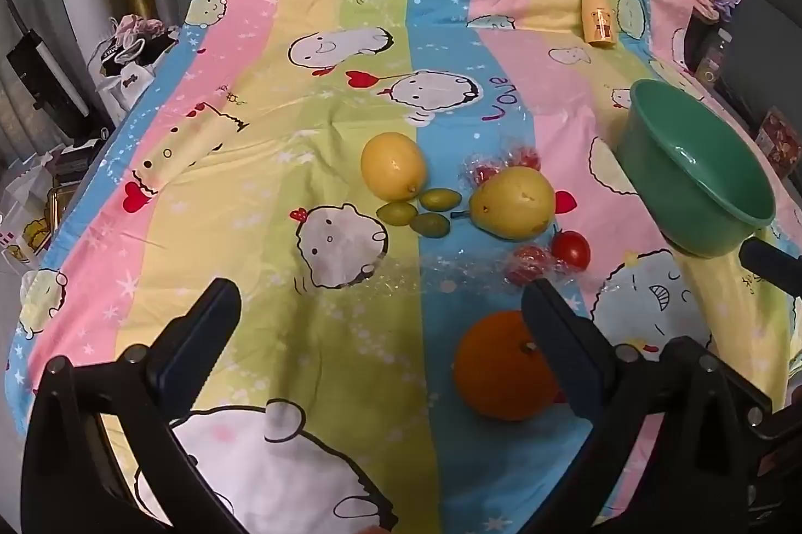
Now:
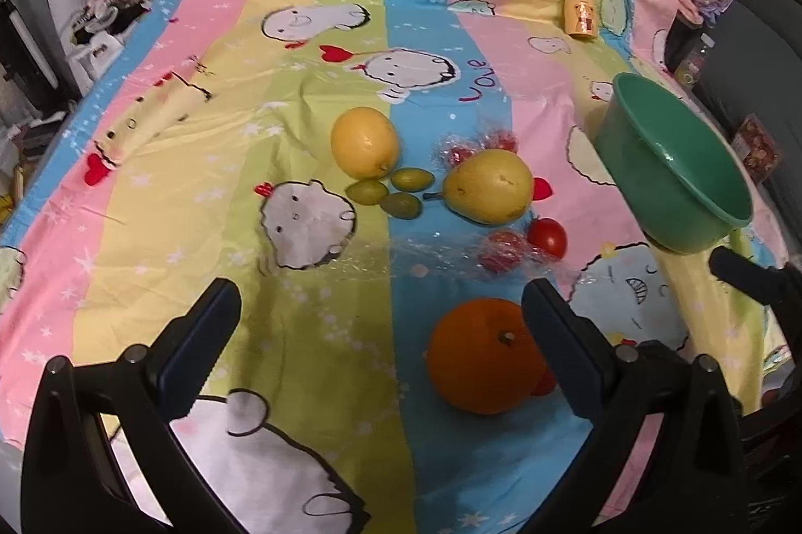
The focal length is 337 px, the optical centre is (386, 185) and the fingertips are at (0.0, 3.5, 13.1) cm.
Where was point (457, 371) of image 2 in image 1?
[481, 379]
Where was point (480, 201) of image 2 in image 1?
[504, 218]
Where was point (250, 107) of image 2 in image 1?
[282, 136]
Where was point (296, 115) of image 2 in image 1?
[326, 142]
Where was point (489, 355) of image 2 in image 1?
[511, 364]
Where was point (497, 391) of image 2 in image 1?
[519, 398]
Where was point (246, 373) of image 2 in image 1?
[284, 385]
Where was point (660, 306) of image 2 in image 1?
[683, 312]
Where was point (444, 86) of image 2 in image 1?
[468, 106]
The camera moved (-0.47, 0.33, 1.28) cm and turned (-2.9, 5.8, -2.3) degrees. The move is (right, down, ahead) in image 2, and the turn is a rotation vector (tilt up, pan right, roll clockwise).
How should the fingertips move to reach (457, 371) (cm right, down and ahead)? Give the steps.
In image 1: (481, 379)
Lens distortion: too large to triangulate
Estimated depth ≈ 13.9 cm
Right of the camera ≈ 3.4 cm
Down from the camera ≈ 8.8 cm
Offset = (right, down, depth) - fingertips = (3.4, 8.8, 13.9) - (0.0, 3.5, 13.1) = (3.4, 5.3, 0.8) cm
Between the fingers? no
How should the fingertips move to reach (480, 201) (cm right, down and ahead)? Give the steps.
In image 1: (504, 218)
Lens distortion: too large to triangulate
Estimated depth ≈ 21.9 cm
Right of the camera ≈ 6.3 cm
Down from the camera ≈ 1.1 cm
Offset = (right, down, depth) - fingertips = (6.3, 1.1, 21.9) - (0.0, 3.5, 13.1) = (6.3, -2.4, 8.8) cm
Between the fingers? no
